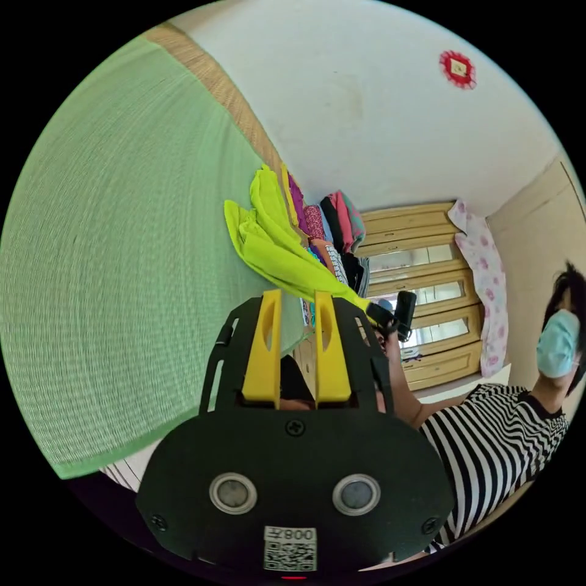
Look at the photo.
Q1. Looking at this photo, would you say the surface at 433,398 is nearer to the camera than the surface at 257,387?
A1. No.

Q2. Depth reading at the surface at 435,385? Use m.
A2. 1.46 m from the camera.

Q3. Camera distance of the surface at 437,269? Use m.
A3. Roughly 1.45 m from the viewpoint.

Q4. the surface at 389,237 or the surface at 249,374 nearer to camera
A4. That's the surface at 249,374.

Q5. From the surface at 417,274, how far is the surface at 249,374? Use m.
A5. It's about 2.00 m.

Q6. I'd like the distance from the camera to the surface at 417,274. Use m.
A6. The depth is 1.55 m.

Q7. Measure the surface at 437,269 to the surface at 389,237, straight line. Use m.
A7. roughly 0.64 m

